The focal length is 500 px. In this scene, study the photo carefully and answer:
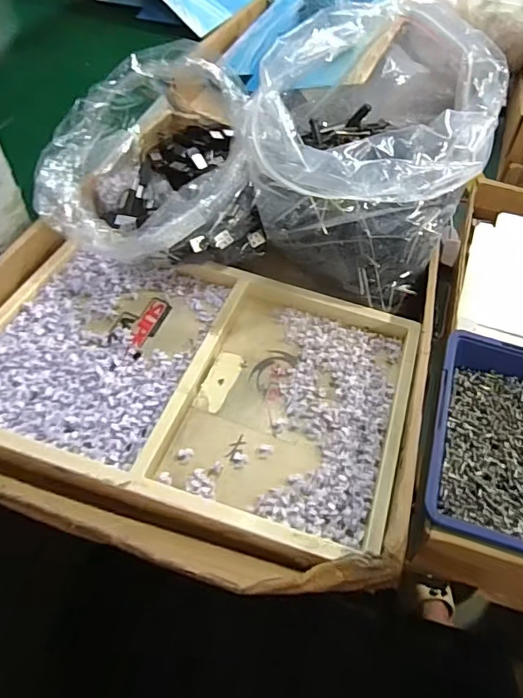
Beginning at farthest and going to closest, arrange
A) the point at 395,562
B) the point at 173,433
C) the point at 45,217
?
the point at 45,217 > the point at 173,433 > the point at 395,562

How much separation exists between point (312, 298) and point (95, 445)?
200 mm

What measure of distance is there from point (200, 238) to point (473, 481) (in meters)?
0.29

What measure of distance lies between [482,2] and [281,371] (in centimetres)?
49.6

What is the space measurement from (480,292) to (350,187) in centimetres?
18.5

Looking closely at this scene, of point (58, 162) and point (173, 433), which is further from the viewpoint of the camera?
point (58, 162)

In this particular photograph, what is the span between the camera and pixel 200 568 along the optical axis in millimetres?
339

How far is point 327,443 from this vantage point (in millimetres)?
392

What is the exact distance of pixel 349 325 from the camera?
449 millimetres

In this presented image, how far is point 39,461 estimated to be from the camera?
373 millimetres

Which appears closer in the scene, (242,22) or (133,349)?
(133,349)

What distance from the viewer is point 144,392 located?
1.356ft

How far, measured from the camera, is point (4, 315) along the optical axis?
0.44m

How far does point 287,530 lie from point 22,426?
0.638 ft

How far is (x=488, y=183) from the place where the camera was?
49.0cm

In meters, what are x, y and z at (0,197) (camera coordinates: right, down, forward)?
(-0.200, -0.122, 0.413)

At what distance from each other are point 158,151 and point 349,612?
588mm

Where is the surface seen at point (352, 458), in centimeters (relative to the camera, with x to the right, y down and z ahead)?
(6.8, 7.5, 38.3)

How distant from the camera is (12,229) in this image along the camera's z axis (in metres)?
0.44

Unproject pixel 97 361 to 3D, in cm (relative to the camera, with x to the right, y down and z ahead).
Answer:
(-12.3, 0.4, 42.6)

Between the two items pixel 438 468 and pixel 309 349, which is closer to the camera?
pixel 438 468

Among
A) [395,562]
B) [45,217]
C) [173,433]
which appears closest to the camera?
[395,562]

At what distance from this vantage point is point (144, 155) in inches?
21.10
